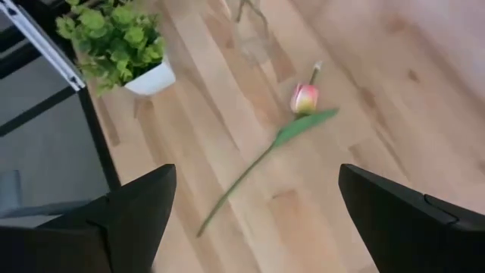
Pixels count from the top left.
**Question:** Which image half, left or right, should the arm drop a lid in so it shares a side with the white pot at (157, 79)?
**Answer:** left

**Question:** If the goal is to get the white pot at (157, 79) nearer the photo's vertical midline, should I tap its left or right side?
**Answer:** left

